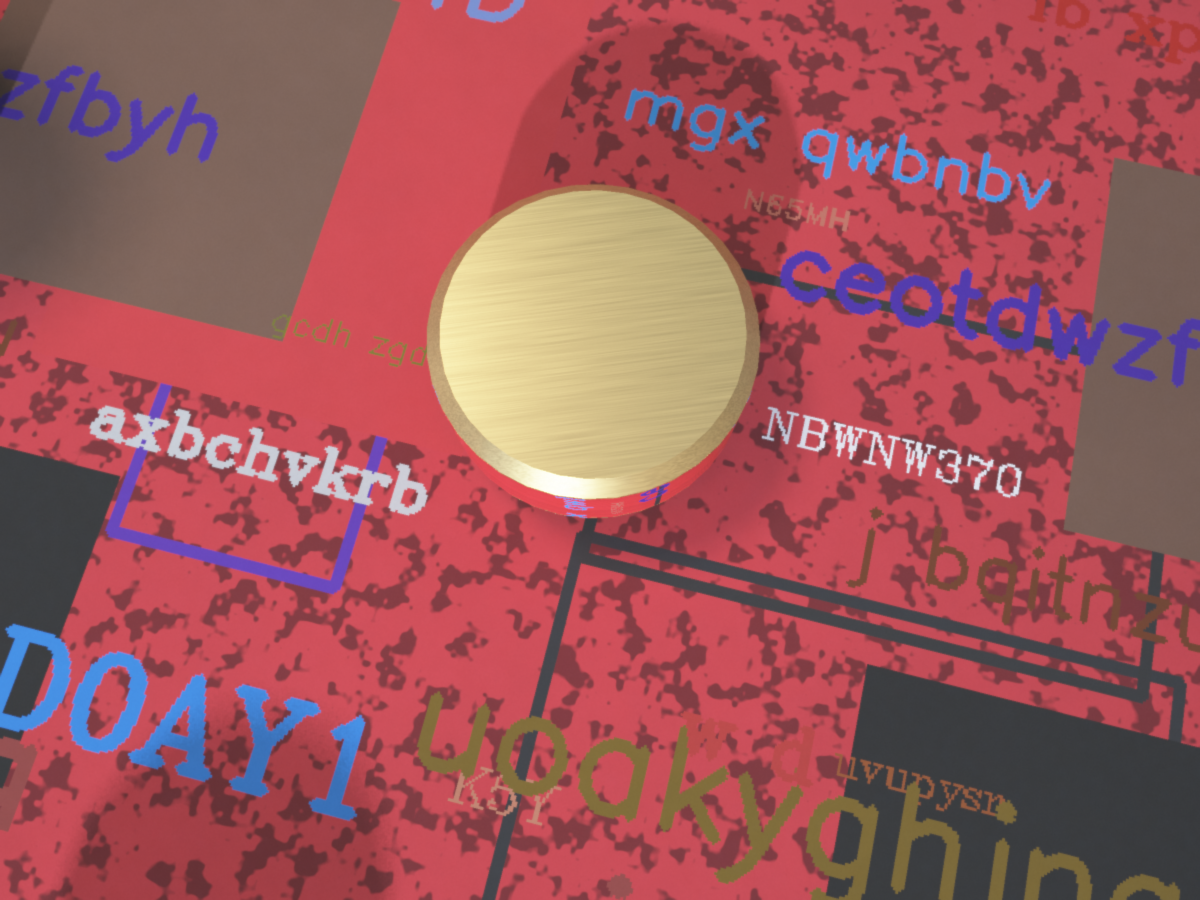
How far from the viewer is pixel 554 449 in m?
0.239

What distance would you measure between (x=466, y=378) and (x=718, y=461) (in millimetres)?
76

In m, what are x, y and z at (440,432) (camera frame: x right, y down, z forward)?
(-0.045, -0.005, 0.276)

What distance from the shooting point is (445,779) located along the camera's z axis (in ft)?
0.831

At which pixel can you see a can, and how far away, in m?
(593,349), 0.245 m

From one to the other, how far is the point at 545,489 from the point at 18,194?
190 millimetres

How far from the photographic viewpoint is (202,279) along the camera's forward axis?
11.30 inches

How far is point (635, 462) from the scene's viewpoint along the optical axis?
0.238 m

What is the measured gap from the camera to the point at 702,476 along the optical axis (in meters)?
0.273

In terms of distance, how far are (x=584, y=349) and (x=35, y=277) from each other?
0.553 ft

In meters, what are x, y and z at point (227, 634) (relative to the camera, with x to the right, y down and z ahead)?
(-0.099, 0.049, 0.262)

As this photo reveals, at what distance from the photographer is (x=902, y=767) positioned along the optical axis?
0.254 m

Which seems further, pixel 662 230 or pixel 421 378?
pixel 421 378

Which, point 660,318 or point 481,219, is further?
point 481,219

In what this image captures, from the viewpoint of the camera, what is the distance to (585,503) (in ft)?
0.804

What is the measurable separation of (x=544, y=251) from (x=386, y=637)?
4.33 inches

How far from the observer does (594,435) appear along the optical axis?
0.239m

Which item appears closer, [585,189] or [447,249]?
[585,189]
